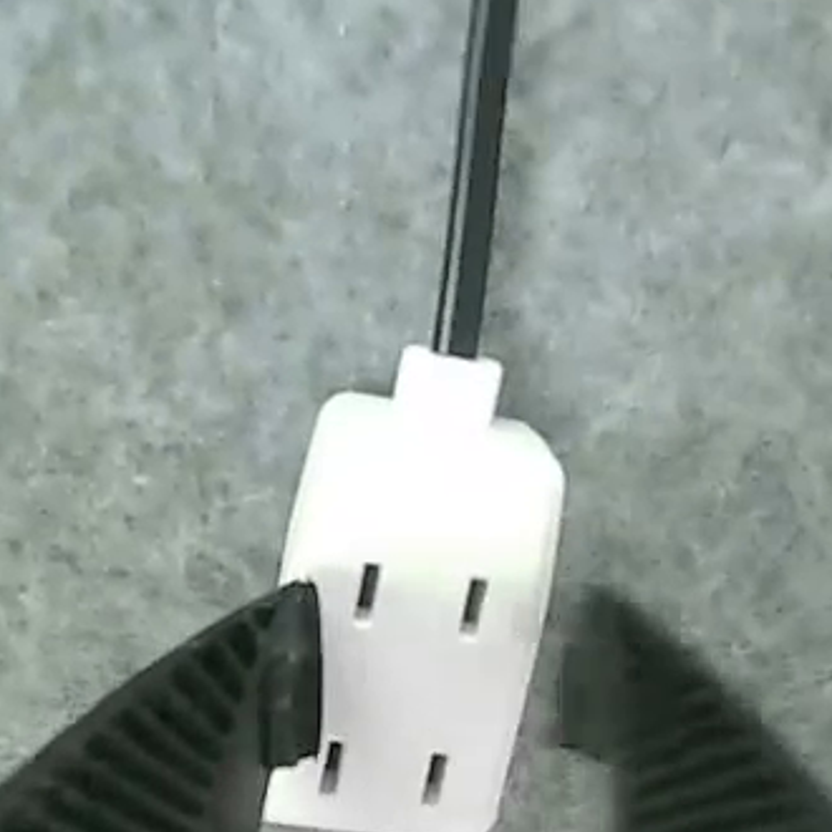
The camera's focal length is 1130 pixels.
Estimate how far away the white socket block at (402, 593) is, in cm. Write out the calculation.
Actual span: about 3.1 cm
Endpoints: (281, 573), (545, 617)
Span in the image = sqrt((545 - 281)^2 + (617 - 573)^2) = 268 px
Depth = focal length * actual span / span in the image = 1130 * 3.1 / 268 = 13.1 cm
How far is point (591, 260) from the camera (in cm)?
13.9
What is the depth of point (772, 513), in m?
0.149
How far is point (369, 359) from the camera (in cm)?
14.0
